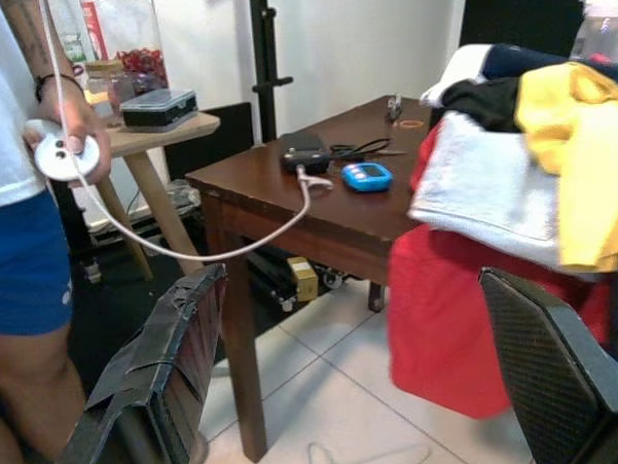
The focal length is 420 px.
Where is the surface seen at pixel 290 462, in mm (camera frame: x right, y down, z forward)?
(-41, 505, 924)

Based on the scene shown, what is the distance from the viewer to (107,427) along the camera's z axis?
6.3cm

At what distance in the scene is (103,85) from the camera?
0.761 m

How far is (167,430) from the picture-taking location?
70 millimetres

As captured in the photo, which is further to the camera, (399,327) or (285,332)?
(285,332)

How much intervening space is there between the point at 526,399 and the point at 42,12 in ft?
1.903

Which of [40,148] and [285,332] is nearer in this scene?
[40,148]

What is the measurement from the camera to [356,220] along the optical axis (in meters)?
0.477

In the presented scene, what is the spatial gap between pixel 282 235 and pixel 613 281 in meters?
0.361

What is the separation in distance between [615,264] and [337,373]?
0.945 meters

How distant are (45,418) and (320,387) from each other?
622 mm

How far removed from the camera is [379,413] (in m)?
1.020

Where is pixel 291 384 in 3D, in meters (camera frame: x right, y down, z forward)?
(-0.046, 0.398, 1.103)

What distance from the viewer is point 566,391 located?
0.072 m

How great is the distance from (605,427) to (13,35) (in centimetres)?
60.0

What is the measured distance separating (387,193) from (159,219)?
542 mm

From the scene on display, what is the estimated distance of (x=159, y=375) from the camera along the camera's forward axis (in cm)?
7.1

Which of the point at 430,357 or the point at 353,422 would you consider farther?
the point at 353,422

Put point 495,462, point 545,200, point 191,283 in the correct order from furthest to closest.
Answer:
point 495,462 > point 545,200 > point 191,283

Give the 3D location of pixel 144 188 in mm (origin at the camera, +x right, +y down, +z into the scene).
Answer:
(-329, -87, 838)

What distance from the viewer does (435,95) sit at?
16.54 inches

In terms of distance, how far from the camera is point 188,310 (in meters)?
0.084

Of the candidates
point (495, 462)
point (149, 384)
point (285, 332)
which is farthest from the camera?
point (285, 332)
